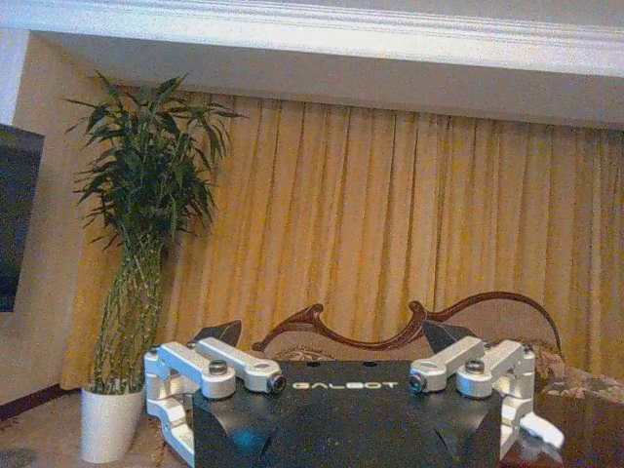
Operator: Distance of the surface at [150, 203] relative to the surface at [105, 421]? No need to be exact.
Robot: 1.2 meters.
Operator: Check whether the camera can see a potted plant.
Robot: Yep.
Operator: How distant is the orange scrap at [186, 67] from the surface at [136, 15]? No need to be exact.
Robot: I'd need a view that shows the orange scrap, and this one doesn't.
